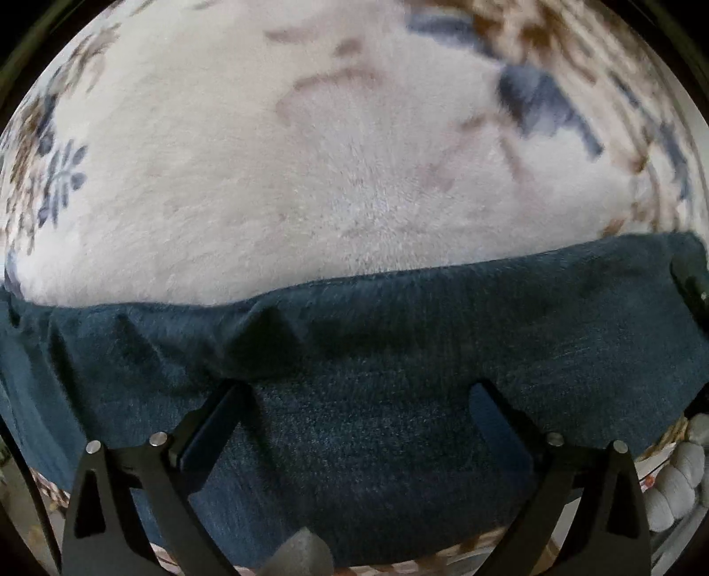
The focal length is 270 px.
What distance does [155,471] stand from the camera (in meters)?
0.046

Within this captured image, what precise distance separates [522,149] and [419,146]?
4.8 centimetres

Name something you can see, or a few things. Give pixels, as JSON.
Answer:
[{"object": "pale plush blanket", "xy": [288, 177]}]

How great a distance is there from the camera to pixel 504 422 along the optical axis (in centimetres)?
7.3

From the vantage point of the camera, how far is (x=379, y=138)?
0.092 m

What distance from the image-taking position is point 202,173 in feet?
0.323

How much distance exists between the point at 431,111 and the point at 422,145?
0.055ft

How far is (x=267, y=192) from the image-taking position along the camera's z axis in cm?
10.1

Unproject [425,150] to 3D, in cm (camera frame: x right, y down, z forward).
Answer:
(2.7, -5.8, 9.2)

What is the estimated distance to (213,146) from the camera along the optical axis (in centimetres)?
9.6

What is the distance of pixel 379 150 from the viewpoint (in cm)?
9.4

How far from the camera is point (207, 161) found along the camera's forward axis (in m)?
0.097

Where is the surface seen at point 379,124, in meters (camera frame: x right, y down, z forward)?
(0.009, -0.069, 0.091)

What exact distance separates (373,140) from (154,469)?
13.3 centimetres
